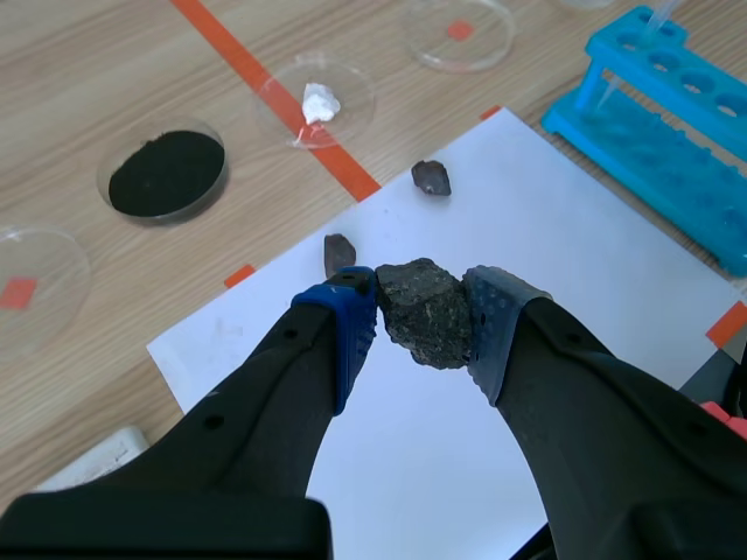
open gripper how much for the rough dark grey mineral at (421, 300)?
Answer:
1.0 inches.
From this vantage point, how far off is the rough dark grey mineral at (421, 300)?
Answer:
5.1 inches.
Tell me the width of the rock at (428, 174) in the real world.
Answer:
0.8 inches.
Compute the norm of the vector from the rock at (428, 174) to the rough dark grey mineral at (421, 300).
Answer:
7.1 inches.
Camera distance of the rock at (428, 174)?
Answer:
11.5 inches.
